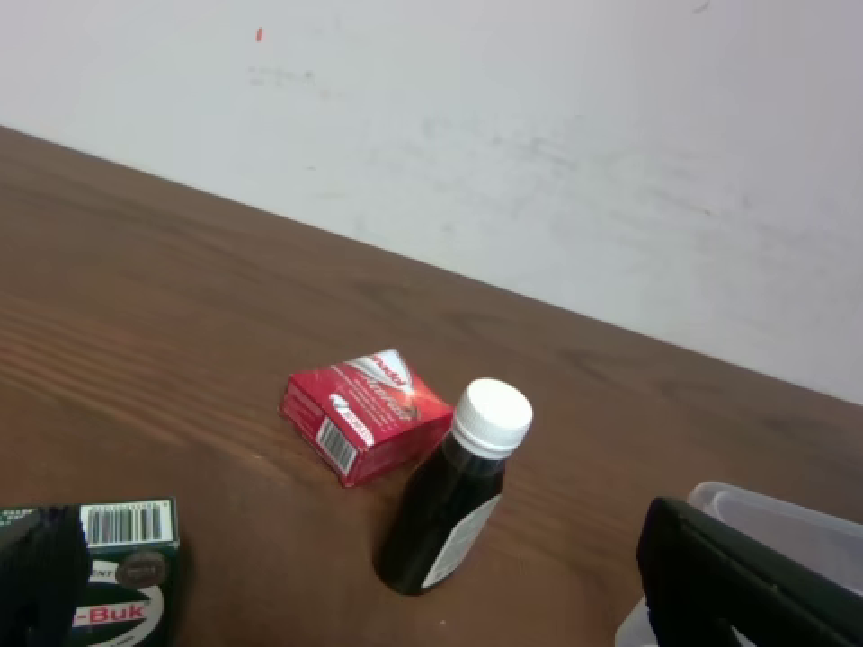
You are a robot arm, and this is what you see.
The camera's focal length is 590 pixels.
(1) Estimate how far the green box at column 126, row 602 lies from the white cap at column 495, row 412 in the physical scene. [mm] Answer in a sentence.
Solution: Measured in 3D, the distance from the white cap at column 495, row 412 to the green box at column 126, row 602 is 160 millimeters.
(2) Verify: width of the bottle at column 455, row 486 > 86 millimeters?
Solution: no
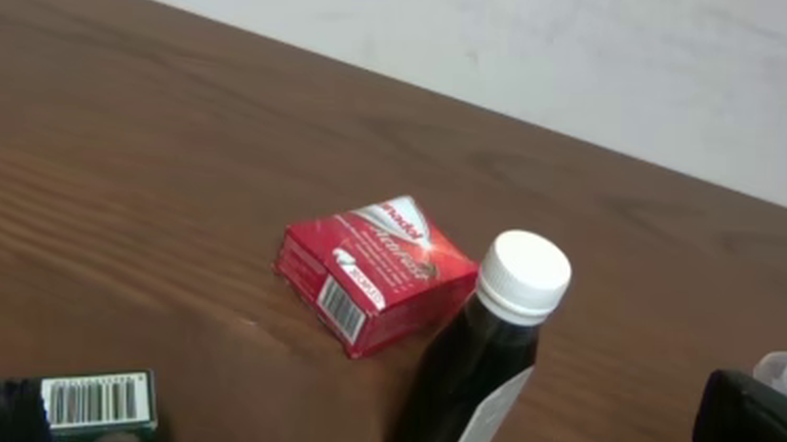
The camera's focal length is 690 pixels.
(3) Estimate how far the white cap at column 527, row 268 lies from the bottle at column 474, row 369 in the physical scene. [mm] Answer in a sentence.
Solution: Measured in 3D, the distance from the bottle at column 474, row 369 to the white cap at column 527, row 268 is 45 millimeters.
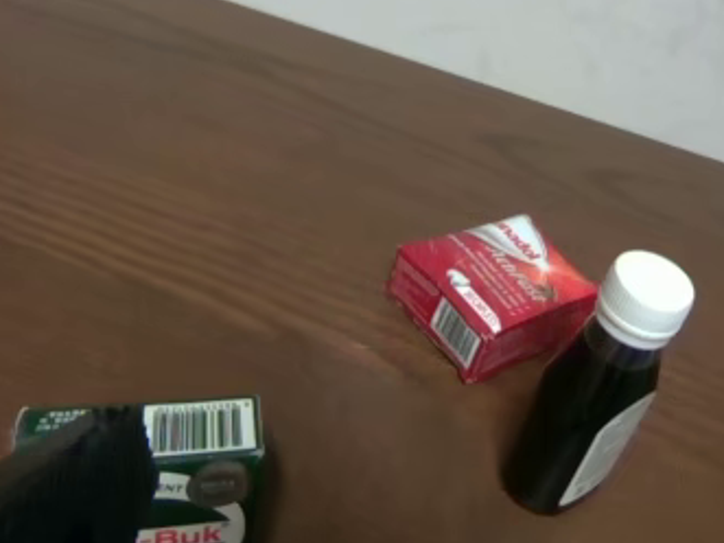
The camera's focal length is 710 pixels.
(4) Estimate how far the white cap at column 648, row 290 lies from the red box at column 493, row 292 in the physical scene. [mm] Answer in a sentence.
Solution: Measured in 3D, the distance from the red box at column 493, row 292 to the white cap at column 648, row 290 is 105 millimeters.
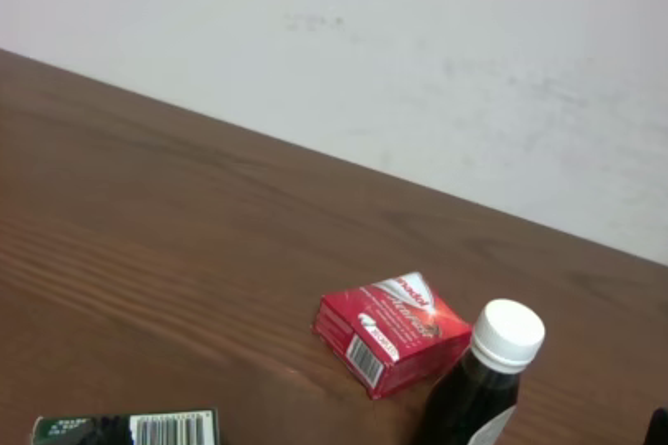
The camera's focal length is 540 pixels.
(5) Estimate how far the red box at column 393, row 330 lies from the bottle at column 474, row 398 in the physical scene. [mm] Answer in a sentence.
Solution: Measured in 3D, the distance from the bottle at column 474, row 398 to the red box at column 393, row 330 is 90 millimeters.
